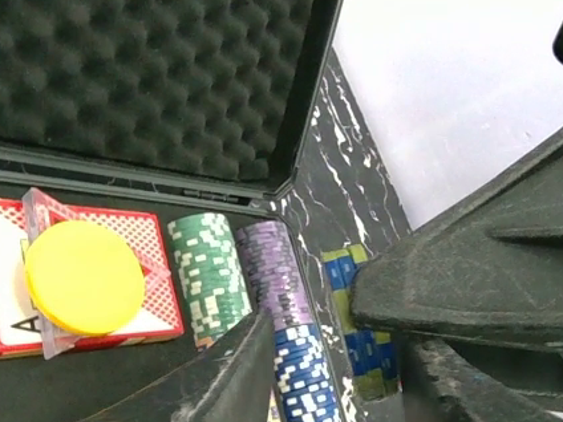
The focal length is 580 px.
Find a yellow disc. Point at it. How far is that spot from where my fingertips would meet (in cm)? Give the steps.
Where the fingertips would meet: at (332, 330), depth: about 14.9 cm
Yellow disc: at (84, 275), depth: about 23.4 cm
Forward = object depth - fingertip depth = 23.4 - 14.9 = 8.5 cm
Right of the fingertips: about -10.3 cm
Down from the fingertips: about -1.2 cm
Distance = sqrt(forward^2 + right^2 + down^2) = sqrt(8.5^2 + (-10.3)^2 + (-1.2)^2) = 13.4 cm
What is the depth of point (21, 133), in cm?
26.7
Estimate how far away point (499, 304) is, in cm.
12.6
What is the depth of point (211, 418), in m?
0.083
